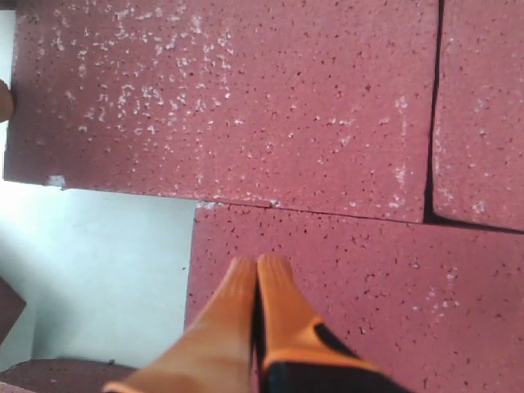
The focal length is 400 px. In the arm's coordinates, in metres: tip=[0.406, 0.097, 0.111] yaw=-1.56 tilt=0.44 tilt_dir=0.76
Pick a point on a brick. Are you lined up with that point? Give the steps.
Brick: at (479, 120)
Spot straight below the gripper: (306, 240)
Offset right in the image ≈ 0.074 m
Offset up in the image ≈ 0.057 m
Image right, in the arm's axes = (cos(yaw), sin(yaw)) = (cos(-1.56), sin(-1.56)) = (0.011, -1.000)
Image up, in the arm's axes = (-sin(yaw), cos(yaw)) = (1.000, 0.011)
Move = offset right × image right + offset up × image up = 0.074 × (0.011, -1.000) + 0.057 × (1.000, 0.011) = (0.058, -0.073) m
New position = tip + move = (0.406, 0.097) + (0.058, -0.073) = (0.464, 0.024) m
Distance to move = √(0.058² + (-0.073)²) = 0.093 m
Lined up (within 0.02 m)? 0.093 ≥ 0.02, so no
